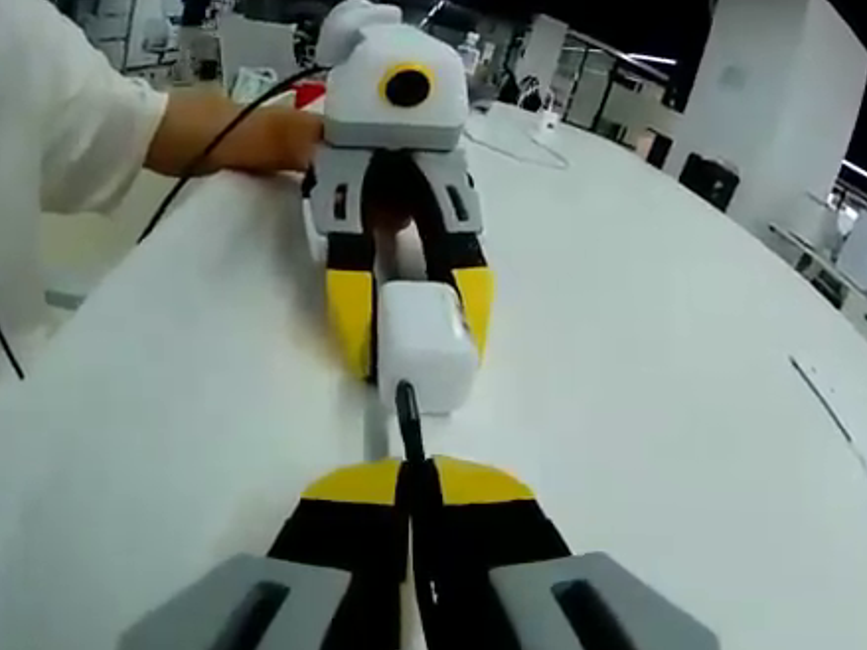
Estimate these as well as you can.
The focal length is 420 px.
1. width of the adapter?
3.8 cm
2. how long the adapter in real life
5.7 cm
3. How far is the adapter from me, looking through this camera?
15.5 cm
